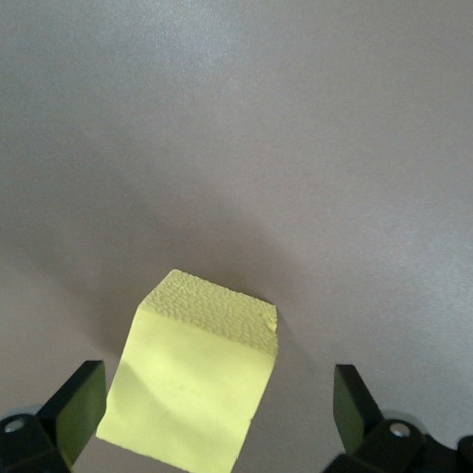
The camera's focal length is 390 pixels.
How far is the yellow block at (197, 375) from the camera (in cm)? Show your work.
True span ≈ 5.7 cm
Edge pixels: (125, 349), (259, 398)
Span in pixels = √((259 - 125)² + (398 - 349)²) = 143 px
Depth = focal length · true span / span in pixels = 390 · 5.7 / 143 = 15.5 cm
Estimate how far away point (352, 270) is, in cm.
20.4
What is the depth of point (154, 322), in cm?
15.3
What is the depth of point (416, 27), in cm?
18.5
